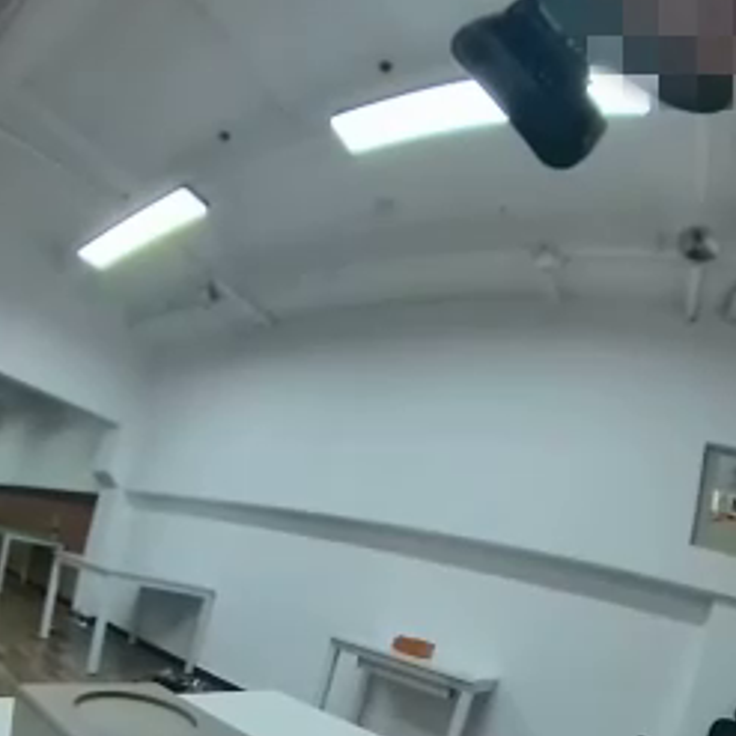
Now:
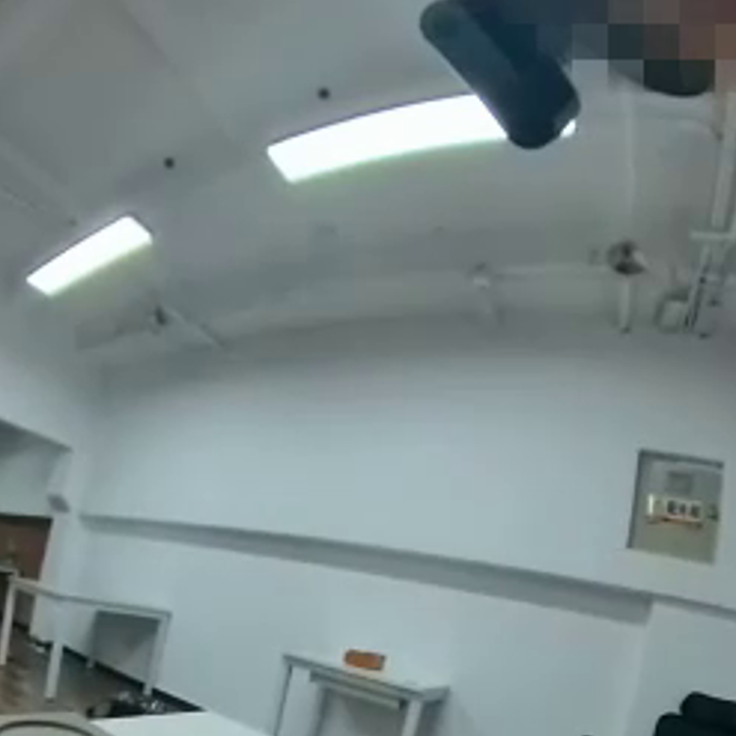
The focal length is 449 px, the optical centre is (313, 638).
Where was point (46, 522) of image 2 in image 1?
[92, 498]
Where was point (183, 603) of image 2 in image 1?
[228, 582]
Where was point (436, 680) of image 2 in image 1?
[487, 672]
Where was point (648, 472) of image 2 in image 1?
[713, 467]
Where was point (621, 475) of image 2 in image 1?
[685, 468]
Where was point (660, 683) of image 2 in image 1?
[716, 687]
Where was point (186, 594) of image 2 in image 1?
[232, 573]
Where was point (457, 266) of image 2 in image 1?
[521, 246]
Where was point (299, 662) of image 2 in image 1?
[347, 647]
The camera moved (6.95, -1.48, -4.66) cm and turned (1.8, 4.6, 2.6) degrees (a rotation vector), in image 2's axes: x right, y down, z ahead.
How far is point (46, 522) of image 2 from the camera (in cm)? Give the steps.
Match in image 1: (92, 498)
Lens distortion: too large to triangulate
Depth ~ 447.9 cm
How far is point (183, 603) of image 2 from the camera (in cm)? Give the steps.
Match in image 1: (228, 582)
Lens distortion: small
Without the rotation = (228, 582) rotated by (-1.8, -4.6, -2.6) degrees = (188, 600)
Disparity in x = 188 - 183 = 5 px, too small to triangulate
Depth ~ 349.7 cm
